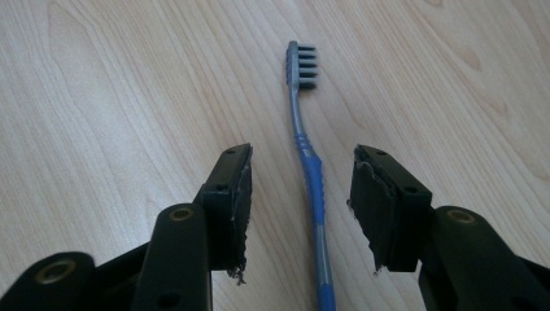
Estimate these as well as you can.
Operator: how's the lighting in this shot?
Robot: a bit dim but even
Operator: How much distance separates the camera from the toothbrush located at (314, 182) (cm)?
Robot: 15.5 centimetres
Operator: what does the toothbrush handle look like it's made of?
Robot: it looks like plastic.
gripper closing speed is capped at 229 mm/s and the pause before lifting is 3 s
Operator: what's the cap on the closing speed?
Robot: 229 mm/s
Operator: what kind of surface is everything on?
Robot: it's a light surface with a wood grain pattern.
